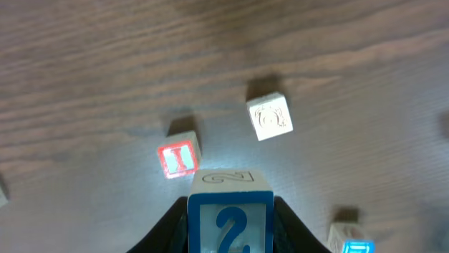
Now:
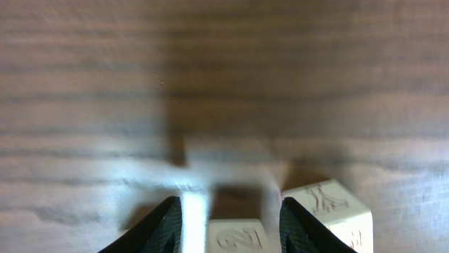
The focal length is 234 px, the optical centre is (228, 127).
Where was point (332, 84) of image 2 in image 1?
[261, 34]
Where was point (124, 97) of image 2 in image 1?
[155, 64]
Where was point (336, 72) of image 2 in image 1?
[261, 27]
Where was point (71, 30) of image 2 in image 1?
[127, 37]
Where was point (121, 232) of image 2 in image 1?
[167, 138]
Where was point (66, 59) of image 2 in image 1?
[127, 51]
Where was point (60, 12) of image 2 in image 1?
[121, 30]
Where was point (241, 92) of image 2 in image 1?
[212, 49]
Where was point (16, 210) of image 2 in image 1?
[117, 132]
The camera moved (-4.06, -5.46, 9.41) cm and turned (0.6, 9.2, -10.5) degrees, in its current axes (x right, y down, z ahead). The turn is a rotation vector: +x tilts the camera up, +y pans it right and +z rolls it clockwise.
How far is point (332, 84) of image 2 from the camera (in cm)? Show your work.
In image 1: (261, 34)
Lens distortion: small
Without the rotation = (261, 34) rotated by (-0.6, -9.2, 10.5) degrees = (239, 42)
Disparity in x = 239 − 332 = -93 px
Pixels from centre = 239 − 228 = 11 px
Depth = (focal length × move right − pixels from centre × move ahead) / disparity = (234 × (-4.06) − 11 × 9.41) / (-93) = (-950.04 − 103.51) / (-93) = -1053.55 / (-93) = 11.3 cm
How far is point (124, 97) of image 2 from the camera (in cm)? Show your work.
In image 1: (155, 64)
Lens distortion: small
Without the rotation = (155, 64) rotated by (-0.6, -9.2, 10.5) degrees = (125, 46)
Disparity in y = 46 − 97 = -51 px
Pixels from centre = 46 − 127 = -81 px
Depth = (focal length × move down − pixels from centre × move ahead) / disparity = (234 × (-5.46) − (-81) × 9.41) / (-51) = (-1277.64 − (-762.21)) / (-51) = -515.43 / (-51) = 10.1 cm
